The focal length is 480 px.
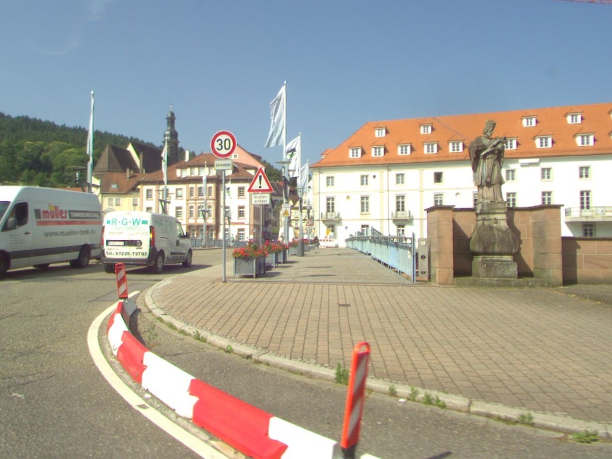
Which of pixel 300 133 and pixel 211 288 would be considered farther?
pixel 300 133

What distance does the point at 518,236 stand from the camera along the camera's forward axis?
11.2 meters

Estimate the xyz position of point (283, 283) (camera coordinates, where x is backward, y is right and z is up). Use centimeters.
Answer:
(-1039, -50, -112)

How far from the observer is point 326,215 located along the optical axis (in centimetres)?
6527

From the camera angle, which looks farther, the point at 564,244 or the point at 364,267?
the point at 364,267

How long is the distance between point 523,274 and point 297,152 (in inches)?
1067

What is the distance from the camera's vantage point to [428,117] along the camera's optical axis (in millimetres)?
69733

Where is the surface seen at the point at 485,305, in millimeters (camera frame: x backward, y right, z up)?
(-8734, 3025, -1235)

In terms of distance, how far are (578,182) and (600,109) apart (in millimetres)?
11806

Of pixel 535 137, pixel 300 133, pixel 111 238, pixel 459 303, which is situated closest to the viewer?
pixel 459 303

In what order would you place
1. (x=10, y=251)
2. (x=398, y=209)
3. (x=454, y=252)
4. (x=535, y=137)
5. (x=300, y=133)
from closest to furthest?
1. (x=454, y=252)
2. (x=10, y=251)
3. (x=300, y=133)
4. (x=535, y=137)
5. (x=398, y=209)

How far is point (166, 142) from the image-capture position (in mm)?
37308

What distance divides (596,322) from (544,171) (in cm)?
6498

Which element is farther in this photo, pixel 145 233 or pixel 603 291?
pixel 145 233

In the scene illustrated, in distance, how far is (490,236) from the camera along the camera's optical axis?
1064 cm

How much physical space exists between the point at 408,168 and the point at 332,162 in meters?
9.81

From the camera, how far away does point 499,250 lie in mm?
10596

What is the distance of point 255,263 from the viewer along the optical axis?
1154cm

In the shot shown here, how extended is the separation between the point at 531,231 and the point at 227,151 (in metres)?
6.86

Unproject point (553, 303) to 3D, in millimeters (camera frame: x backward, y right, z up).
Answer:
(-9088, 4286, -1230)

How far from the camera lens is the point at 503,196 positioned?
10.9m

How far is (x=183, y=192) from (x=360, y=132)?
2975 centimetres

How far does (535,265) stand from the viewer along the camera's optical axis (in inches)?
440
